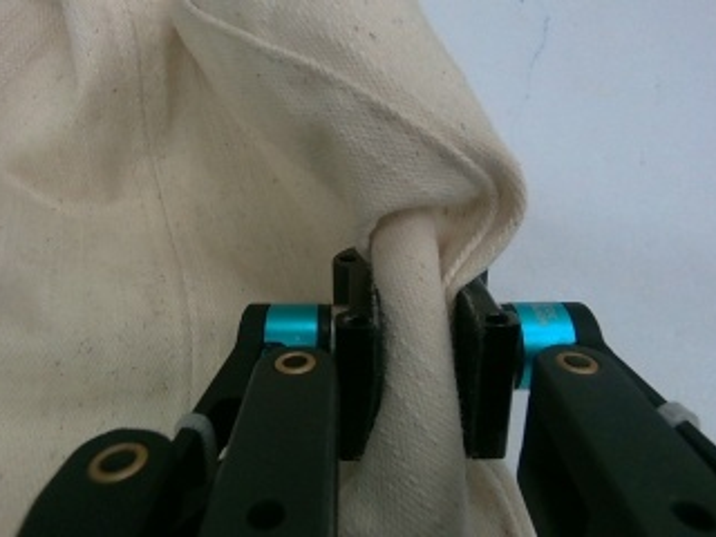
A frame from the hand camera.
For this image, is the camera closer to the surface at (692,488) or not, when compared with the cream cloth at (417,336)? yes
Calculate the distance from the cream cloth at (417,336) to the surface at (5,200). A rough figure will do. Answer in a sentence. The Euclidean distance from the cream cloth at (417,336) to the surface at (5,200) measures 0.11 m.
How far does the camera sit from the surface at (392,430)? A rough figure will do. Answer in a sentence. The distance between the lens and the surface at (392,430) is 0.08 m.
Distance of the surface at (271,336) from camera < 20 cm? yes
